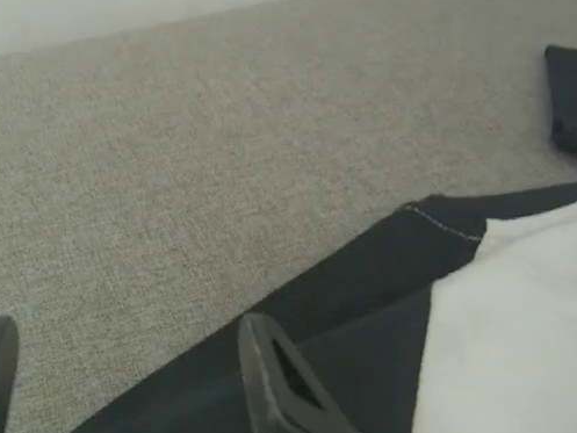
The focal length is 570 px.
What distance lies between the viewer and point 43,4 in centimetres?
42.8

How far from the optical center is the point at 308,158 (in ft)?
0.856

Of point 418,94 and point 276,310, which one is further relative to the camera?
point 418,94

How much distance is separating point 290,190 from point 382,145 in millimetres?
54

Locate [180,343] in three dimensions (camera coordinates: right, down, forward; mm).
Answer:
(-35, 42, 186)

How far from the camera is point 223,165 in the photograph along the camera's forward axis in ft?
0.823

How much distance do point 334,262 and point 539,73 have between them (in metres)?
0.191

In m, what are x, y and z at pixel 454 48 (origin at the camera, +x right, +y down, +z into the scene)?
(0.087, -0.091, 0.349)

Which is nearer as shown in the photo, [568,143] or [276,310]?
[276,310]

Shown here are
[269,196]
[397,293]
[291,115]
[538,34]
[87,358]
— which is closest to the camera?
[87,358]

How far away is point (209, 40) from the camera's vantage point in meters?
0.340

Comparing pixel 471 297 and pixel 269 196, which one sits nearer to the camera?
pixel 471 297

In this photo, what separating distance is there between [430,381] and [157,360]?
8.1 cm

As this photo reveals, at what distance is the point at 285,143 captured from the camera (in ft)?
0.875

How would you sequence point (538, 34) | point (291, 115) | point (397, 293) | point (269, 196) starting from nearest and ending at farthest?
point (397, 293)
point (269, 196)
point (291, 115)
point (538, 34)

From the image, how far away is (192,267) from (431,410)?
90 millimetres

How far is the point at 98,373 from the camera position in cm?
17.3

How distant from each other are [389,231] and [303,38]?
0.164 meters

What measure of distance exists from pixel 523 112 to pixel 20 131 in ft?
0.787

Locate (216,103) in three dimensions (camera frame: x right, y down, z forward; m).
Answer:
(-0.036, -0.055, 0.287)

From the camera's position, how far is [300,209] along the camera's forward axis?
237mm

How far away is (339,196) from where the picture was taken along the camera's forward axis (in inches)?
9.71

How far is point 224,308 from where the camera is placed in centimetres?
19.8
